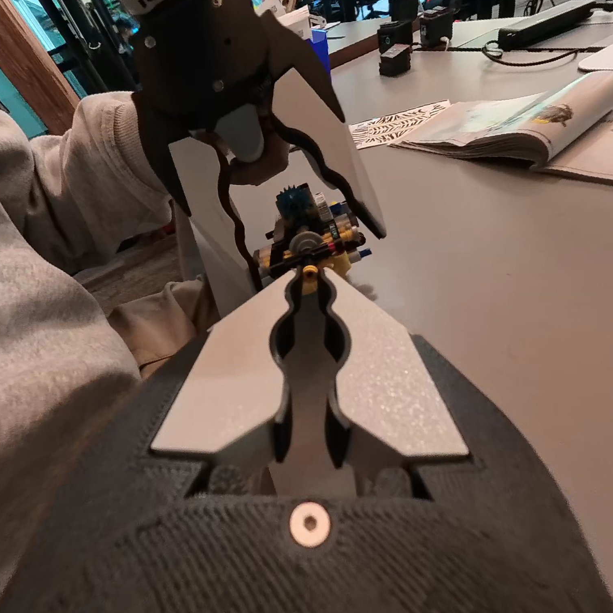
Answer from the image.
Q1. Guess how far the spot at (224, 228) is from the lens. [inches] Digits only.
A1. 7.2

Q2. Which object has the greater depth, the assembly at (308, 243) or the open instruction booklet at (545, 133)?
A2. open instruction booklet

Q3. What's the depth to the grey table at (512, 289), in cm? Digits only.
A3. 21.1

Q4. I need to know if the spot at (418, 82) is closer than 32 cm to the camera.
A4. No.

